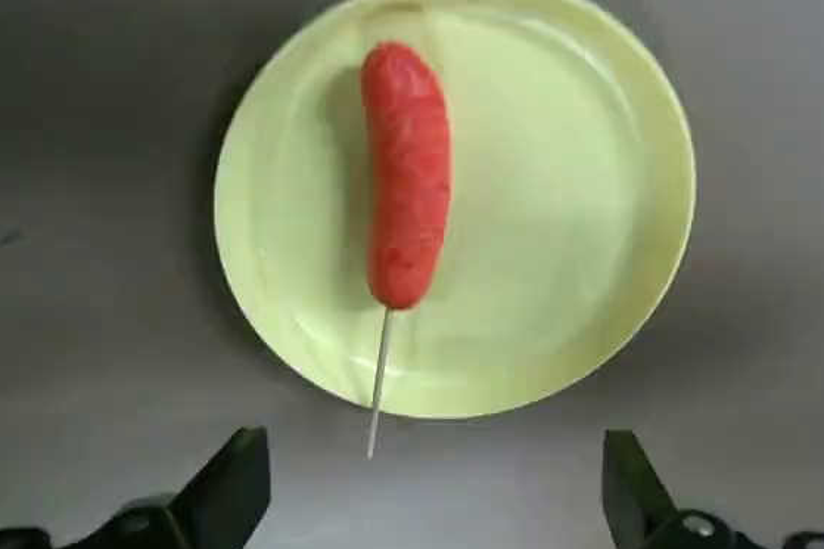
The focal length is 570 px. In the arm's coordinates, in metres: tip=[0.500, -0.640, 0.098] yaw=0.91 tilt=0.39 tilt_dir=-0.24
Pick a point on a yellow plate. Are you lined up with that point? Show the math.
Yellow plate: at (585, 189)
Spot straight below the gripper: (420, 307)
Gap right in the image ≈ 0.072 m
Gap up in the image ≈ 0.032 m
Image right, in the arm's axes = (cos(yaw), sin(yaw)) = (cos(0.91), sin(0.91)) = (0.614, 0.790)
Image up, in the arm's axes = (-sin(yaw), cos(yaw)) = (-0.790, 0.614)
Move = gap right × image right + gap up × image up = 0.072 × (0.614, 0.790) + 0.032 × (-0.790, 0.614) = (0.019, 0.077) m
Goal = tip + move = (0.500, -0.640) + (0.019, 0.077) = (0.519, -0.563) m
Distance to move = √(0.019² + 0.077²) = 0.079 m
Lined up (within 0.02 m)? 0.079 ≥ 0.02, so no
